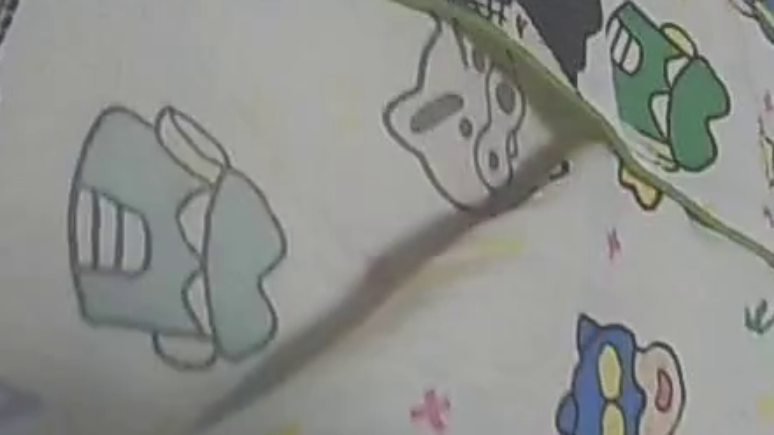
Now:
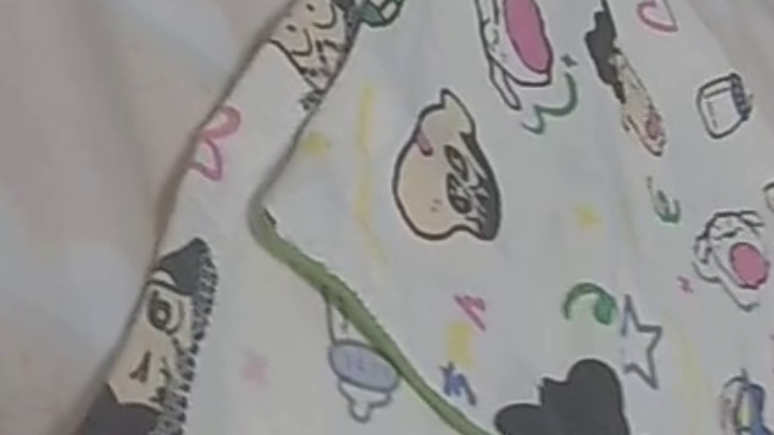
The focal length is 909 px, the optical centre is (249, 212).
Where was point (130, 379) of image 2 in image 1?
out of view
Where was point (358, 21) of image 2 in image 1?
out of view
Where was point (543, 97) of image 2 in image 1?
out of view
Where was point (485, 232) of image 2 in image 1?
out of view
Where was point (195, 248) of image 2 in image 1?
out of view
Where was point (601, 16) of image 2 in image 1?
out of view
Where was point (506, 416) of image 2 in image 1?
out of view
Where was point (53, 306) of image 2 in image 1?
out of view
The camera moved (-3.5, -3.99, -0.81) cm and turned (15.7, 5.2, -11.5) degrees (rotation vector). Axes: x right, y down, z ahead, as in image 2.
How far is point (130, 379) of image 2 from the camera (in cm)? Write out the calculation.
Match in image 1: out of view, so can't triangulate
Estimated depth ≈ 15.0 cm
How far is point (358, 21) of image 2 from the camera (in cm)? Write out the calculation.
Match in image 1: out of view, so can't triangulate
Estimated depth ≈ 21.6 cm
